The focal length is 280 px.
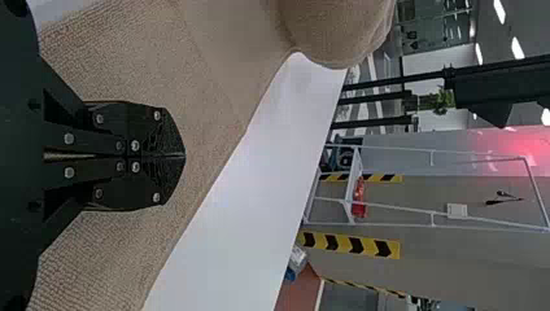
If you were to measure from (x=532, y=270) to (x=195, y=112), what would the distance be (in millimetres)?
2181

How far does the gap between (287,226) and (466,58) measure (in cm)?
1307.8

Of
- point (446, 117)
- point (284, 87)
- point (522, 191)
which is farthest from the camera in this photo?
point (446, 117)

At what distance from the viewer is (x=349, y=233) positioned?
2.169 m

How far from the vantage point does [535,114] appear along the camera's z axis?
5553mm

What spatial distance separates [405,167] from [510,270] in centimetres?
98.5

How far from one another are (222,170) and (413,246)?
2.010 meters

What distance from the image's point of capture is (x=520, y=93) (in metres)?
1.762

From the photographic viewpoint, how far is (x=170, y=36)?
9.51 inches

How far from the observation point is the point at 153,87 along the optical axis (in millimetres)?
228

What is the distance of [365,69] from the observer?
534.9 centimetres

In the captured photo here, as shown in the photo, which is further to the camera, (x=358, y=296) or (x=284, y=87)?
(x=358, y=296)

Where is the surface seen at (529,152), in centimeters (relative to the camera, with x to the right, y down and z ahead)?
(193.9, -1.6, 215.9)

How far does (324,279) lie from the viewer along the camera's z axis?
277.8cm

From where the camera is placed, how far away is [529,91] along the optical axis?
174.1 centimetres

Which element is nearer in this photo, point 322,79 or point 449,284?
point 322,79

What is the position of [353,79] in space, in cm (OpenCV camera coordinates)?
(116.8, -117.7, 442.8)

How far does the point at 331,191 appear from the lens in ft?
8.321

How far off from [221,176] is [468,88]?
211.0 centimetres

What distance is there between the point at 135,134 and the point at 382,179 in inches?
97.76

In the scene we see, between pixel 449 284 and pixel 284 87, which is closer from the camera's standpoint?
pixel 284 87

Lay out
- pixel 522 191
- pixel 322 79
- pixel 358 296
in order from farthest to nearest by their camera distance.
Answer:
pixel 358 296 > pixel 522 191 > pixel 322 79

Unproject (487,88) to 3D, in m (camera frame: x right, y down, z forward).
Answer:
(1.366, -0.432, 1.833)
